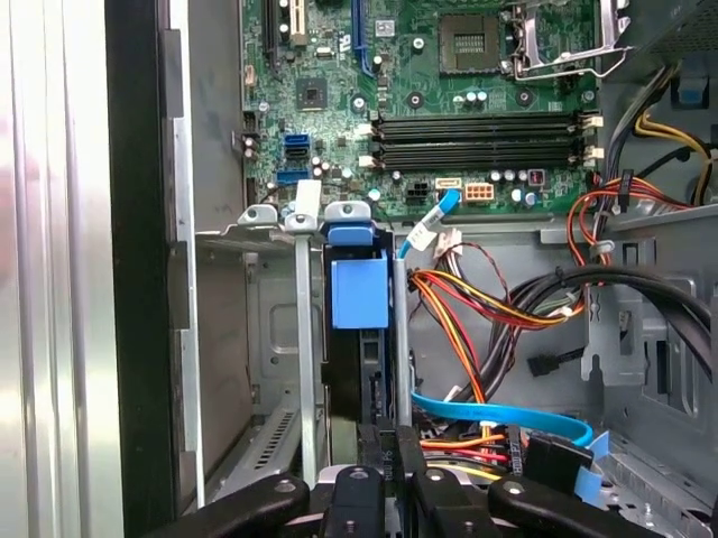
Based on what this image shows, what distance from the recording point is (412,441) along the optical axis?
0.142 meters

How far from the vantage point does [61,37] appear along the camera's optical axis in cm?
33.0

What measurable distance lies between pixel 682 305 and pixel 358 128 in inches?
8.60

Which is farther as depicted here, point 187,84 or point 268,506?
point 187,84

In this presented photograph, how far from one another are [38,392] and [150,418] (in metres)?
0.251

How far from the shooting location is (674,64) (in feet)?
0.947

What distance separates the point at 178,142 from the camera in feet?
0.525

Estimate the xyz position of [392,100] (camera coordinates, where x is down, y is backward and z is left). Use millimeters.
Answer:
(-122, -309, -23)

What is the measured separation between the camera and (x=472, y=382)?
0.818ft

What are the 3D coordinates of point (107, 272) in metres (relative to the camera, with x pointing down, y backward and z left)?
(-0.001, -0.333, 0.191)

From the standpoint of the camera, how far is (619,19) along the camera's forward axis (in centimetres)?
27.9

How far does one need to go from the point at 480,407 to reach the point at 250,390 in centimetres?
17.2

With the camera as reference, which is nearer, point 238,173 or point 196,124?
point 196,124

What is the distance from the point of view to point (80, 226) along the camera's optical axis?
0.333 meters

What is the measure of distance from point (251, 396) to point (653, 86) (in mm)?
346

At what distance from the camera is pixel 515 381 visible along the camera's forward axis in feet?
1.066

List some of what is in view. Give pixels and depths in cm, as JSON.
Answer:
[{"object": "disk", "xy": [366, 382], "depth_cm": 17.4}]
